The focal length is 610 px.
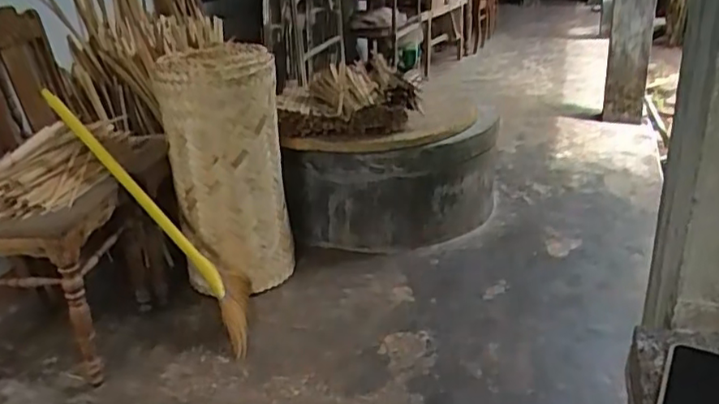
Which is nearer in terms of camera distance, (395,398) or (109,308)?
(395,398)

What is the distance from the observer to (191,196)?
1.733m

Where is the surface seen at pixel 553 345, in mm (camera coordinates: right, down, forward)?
(524, 386, 1633)

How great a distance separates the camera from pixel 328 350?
5.519 feet

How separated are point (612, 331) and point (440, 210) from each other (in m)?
0.687

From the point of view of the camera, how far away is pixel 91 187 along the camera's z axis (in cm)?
161.6

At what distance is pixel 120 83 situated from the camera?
211.4 centimetres

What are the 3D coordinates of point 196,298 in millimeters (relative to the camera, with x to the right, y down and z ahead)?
(-494, 294, 1839)

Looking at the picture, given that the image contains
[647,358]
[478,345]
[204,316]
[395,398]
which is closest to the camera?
[647,358]

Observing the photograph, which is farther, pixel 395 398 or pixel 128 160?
pixel 128 160

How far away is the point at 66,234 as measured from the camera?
138.1cm

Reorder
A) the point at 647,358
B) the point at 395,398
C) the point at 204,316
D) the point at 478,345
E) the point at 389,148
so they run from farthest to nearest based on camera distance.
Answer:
1. the point at 389,148
2. the point at 204,316
3. the point at 478,345
4. the point at 395,398
5. the point at 647,358

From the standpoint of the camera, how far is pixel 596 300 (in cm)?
179.6

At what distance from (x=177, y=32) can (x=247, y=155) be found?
75.4cm

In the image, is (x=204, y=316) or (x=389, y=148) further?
(x=389, y=148)

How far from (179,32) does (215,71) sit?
67.2cm

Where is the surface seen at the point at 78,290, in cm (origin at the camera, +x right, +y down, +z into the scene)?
(-66.5, 21.0, 143.3)

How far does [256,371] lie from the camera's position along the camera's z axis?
5.073ft

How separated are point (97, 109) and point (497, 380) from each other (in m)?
1.507

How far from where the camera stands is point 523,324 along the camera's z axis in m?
1.705

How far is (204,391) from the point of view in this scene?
1.496 meters

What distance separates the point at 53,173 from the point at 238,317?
24.58 inches

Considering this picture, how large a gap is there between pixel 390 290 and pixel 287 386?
0.541m
